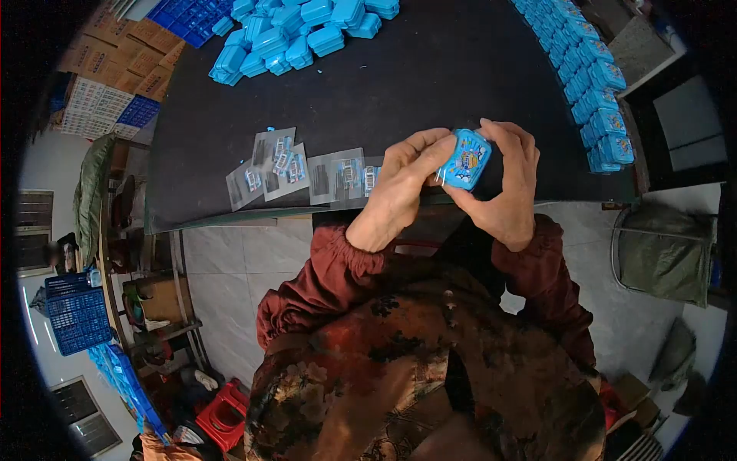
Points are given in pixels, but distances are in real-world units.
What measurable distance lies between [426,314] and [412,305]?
0.018m

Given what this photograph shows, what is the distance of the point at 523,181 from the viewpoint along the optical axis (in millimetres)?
175

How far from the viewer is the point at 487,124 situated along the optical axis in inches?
6.85

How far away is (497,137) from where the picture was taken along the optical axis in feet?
0.559

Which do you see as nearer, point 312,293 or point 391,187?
point 391,187

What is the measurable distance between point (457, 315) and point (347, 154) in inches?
10.08

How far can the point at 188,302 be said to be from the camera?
126.9 centimetres

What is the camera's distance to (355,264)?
25.3 centimetres

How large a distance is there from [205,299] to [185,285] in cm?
26.3

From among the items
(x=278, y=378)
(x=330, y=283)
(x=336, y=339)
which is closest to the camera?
(x=278, y=378)

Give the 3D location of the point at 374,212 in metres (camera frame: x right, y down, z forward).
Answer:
(-0.002, -0.023, 0.223)

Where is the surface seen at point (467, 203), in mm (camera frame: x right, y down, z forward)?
(90, -34, 223)

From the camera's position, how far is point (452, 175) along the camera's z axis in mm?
218

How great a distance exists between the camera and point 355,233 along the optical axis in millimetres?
240

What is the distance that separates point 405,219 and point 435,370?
147 millimetres

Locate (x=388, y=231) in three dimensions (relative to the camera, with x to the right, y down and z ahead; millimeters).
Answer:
(12, -6, 240)

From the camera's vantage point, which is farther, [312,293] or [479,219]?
[312,293]

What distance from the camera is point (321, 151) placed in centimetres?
32.7

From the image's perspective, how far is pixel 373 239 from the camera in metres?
0.244

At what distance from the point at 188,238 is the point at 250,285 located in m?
0.645

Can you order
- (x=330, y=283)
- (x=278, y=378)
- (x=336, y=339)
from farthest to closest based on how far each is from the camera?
(x=330, y=283)
(x=336, y=339)
(x=278, y=378)

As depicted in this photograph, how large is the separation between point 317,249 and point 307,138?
7.20 inches
